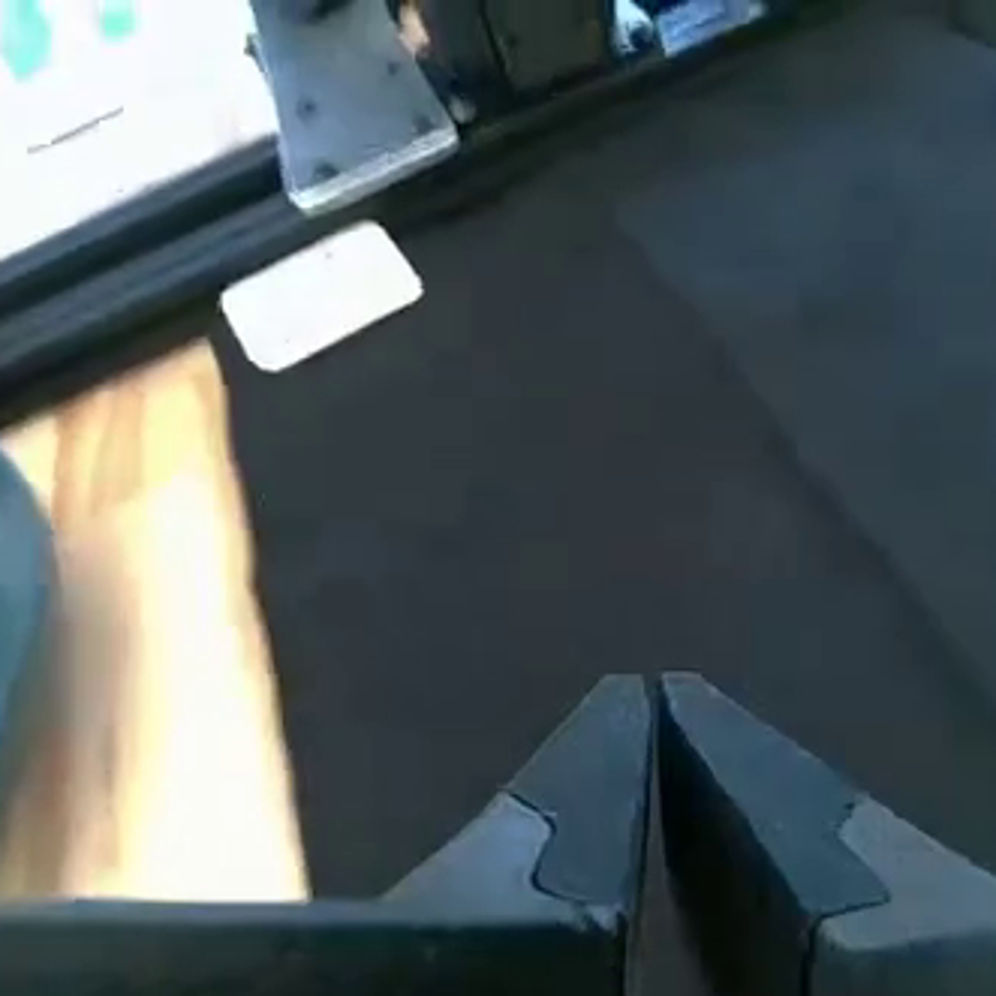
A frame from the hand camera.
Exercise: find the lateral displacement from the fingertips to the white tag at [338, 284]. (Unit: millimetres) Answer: left: 84
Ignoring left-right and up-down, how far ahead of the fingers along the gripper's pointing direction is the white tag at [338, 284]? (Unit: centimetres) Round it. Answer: 23
